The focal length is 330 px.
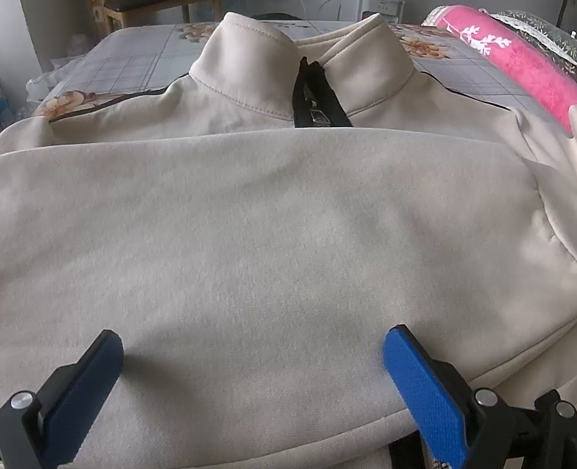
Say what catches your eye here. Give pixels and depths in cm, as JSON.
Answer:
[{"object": "bed", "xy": [156, 48], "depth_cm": 32.1}]

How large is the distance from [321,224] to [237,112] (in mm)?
108

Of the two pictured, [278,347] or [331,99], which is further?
[331,99]

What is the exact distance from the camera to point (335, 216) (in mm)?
148

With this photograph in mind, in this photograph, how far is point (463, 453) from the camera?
0.054 meters

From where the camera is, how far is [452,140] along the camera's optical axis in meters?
0.178

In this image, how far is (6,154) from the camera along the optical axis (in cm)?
14.3

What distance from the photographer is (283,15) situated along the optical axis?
55.82 inches

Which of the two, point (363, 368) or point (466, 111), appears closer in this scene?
point (363, 368)

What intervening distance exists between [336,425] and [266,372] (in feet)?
0.096

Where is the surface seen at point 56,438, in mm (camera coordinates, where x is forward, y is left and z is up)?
(51, 53, -49)

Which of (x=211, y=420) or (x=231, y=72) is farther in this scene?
(x=231, y=72)

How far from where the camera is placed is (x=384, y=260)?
13.5 centimetres

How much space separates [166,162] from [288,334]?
0.110 m

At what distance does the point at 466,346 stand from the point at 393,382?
0.112ft

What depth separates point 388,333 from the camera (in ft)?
0.355

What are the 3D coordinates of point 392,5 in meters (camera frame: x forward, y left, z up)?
(1.298, -0.556, 1.153)

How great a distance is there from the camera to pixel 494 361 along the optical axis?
0.345 ft
